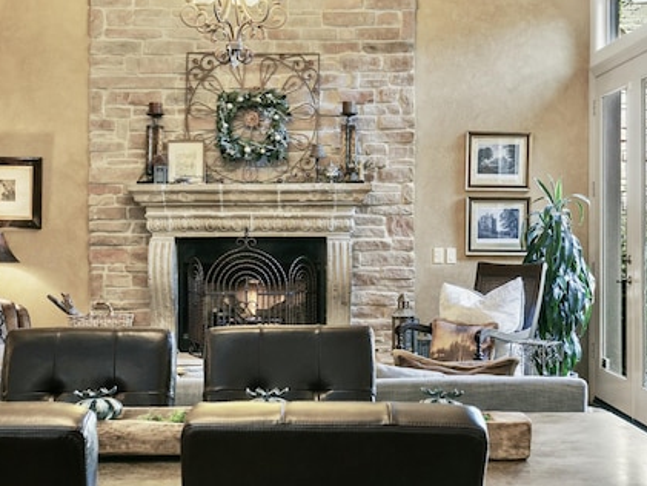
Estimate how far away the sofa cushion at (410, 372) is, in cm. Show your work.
Edges: (375, 373), (442, 373)
Actual span: about 24.4 cm
Span in the image = 442 - 375 = 67 px
Focal length: about 910 px
Distance = focal length * actual span / span in the image = 910 * 24.4 / 67 = 331.4 cm
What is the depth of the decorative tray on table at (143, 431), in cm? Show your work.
Edges: (97, 429), (182, 429)
Actual span: about 18.8 cm
Span in the image = 182 - 97 = 85 px
Distance = focal length * actual span / span in the image = 910 * 18.8 / 85 = 201.3 cm
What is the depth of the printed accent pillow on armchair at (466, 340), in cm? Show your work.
Edges: (431, 322), (495, 328)
Actual span: about 33.8 cm
Span in the image = sqrt((495 - 431)^2 + (328 - 322)^2) = 64 px
Distance = focal length * actual span / span in the image = 910 * 33.8 / 64 = 480.6 cm
